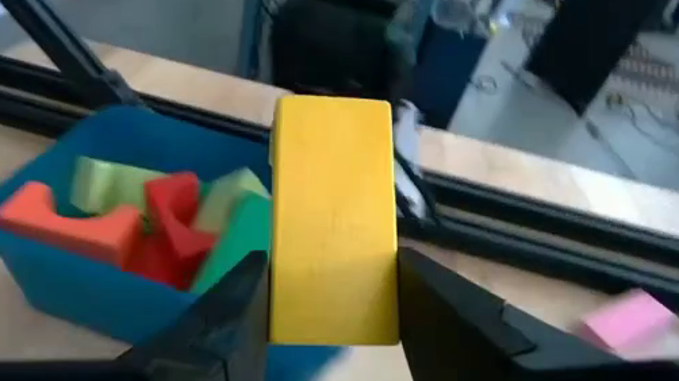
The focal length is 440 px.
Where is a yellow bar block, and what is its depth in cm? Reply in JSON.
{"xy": [334, 222], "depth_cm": 10.2}
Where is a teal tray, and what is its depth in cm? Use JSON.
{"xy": [73, 301], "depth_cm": 21.8}
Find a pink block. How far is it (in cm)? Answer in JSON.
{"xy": [628, 322], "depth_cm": 28.4}
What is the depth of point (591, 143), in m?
2.488
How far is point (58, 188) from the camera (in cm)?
24.7
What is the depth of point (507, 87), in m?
2.963
